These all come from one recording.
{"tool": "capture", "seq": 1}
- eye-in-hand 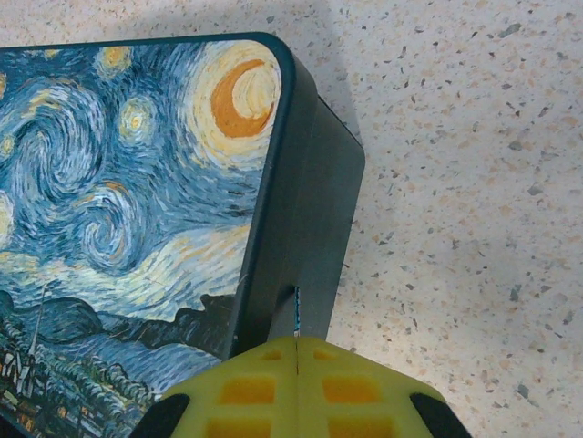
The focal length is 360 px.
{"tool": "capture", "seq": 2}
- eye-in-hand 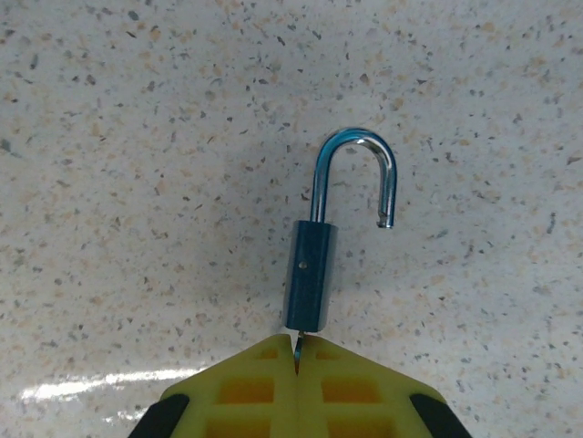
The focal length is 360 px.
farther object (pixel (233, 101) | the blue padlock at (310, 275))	Pixel (233, 101)
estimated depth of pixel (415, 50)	0.12 m
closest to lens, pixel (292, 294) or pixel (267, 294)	Pixel (292, 294)
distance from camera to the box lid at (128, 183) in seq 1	0.10 m
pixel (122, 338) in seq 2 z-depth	0.13 m
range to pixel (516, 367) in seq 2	0.14 m
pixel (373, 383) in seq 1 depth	0.07 m
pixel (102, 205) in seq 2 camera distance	0.12 m
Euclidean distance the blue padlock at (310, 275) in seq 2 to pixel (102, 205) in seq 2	0.08 m
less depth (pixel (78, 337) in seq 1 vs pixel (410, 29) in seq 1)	Pixel (78, 337) in seq 1
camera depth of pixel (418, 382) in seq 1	0.07 m
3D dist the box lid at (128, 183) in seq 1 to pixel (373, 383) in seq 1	0.08 m
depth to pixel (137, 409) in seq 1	0.09 m
